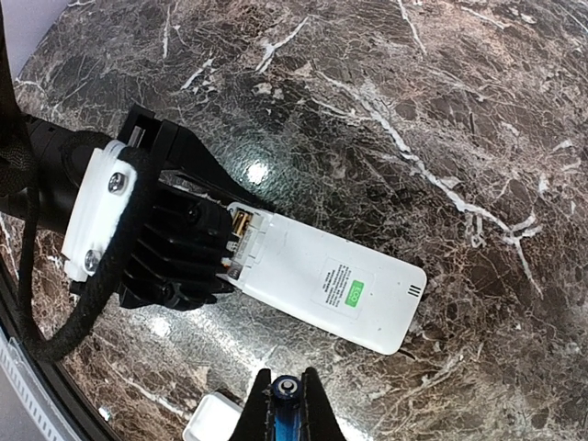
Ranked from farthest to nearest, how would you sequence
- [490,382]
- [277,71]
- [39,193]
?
[277,71] → [490,382] → [39,193]

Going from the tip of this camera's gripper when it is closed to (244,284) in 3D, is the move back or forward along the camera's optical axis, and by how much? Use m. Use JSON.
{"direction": "forward", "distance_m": 0.100}

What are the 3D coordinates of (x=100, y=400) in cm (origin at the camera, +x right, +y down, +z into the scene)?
(-17.4, 16.8, 22.8)

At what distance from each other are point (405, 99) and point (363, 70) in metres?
0.040

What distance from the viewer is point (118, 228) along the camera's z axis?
0.082 metres

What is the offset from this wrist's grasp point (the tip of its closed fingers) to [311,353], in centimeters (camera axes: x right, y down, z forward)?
(1.7, 3.4, 10.0)

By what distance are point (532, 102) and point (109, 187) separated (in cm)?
27.4

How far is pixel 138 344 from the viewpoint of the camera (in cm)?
22.6

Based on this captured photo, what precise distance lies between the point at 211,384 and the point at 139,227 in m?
0.172

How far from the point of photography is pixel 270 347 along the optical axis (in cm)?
20.0

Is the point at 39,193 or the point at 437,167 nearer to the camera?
the point at 39,193

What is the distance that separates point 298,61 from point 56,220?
0.206m

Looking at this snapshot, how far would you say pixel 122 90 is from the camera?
10.94 inches

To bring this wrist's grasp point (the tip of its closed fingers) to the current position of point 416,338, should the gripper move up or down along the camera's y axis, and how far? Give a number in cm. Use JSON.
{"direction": "down", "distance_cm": 2.2}

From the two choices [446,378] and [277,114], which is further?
[277,114]

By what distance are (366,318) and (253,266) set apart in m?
0.075

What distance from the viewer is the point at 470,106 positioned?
0.192 metres

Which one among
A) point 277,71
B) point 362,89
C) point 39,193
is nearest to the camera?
point 39,193

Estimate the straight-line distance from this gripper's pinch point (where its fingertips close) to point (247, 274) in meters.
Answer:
0.105

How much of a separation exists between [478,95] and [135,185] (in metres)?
0.231

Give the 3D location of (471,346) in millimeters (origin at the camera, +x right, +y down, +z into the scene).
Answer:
(120, 81, 168)

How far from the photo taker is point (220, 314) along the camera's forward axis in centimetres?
21.3

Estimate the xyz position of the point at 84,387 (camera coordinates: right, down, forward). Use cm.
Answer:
(-19.7, 16.2, 23.5)

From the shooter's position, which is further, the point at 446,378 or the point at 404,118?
the point at 404,118

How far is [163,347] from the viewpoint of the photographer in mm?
220

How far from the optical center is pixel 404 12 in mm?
216

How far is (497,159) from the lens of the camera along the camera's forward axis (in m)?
0.182
